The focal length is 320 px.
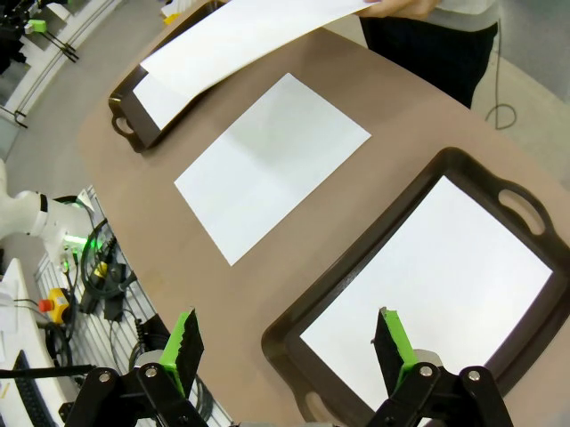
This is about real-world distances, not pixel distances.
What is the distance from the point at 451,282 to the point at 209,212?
15.25 inches

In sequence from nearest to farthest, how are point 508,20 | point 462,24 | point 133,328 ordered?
point 462,24 → point 133,328 → point 508,20

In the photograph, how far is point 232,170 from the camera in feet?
1.755

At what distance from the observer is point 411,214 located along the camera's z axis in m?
0.414

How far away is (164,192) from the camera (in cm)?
57.6

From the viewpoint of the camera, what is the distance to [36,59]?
267.7 cm

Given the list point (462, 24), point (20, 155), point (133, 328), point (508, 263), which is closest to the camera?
point (508, 263)

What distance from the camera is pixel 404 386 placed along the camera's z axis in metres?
0.080

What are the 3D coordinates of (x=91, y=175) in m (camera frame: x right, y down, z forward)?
(-0.482, -0.116, 0.679)

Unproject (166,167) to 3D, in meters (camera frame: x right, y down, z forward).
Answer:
(-0.236, -0.108, 0.589)

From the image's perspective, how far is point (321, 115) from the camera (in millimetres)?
507

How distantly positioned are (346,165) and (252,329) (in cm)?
27.9

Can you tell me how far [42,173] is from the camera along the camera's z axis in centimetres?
241.7

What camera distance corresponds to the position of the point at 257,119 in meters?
0.546

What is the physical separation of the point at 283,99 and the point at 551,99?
5.049 ft

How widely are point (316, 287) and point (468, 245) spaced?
21.2 centimetres

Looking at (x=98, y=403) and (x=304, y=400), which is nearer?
(x=98, y=403)

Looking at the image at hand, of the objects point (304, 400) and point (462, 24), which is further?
point (462, 24)

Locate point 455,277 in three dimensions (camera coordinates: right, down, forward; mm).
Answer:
(218, 72, 375)

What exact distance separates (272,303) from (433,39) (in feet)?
1.879

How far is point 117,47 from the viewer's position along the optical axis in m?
2.546

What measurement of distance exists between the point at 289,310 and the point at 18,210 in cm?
69.6
